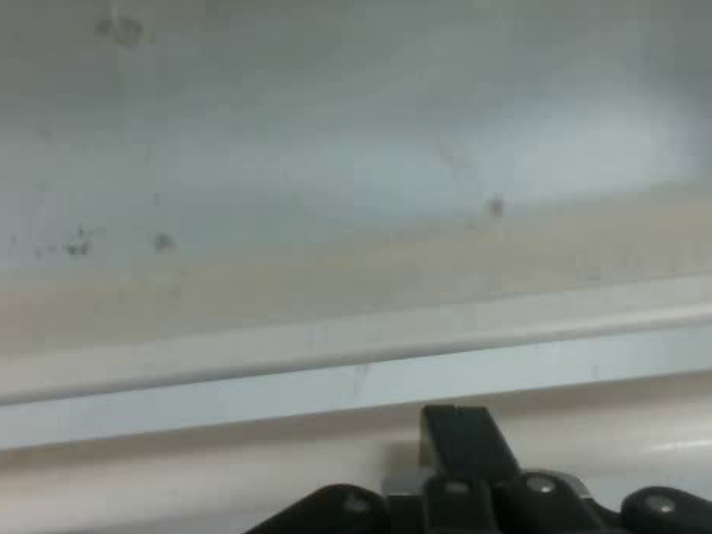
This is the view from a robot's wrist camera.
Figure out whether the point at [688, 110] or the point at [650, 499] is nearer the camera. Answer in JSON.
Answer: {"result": "point at [650, 499]"}
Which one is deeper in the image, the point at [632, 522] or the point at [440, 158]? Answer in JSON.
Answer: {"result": "point at [440, 158]"}
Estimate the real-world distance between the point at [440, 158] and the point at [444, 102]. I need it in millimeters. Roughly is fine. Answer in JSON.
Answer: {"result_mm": 20}
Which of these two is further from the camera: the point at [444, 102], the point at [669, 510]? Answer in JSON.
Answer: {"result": "point at [444, 102]"}
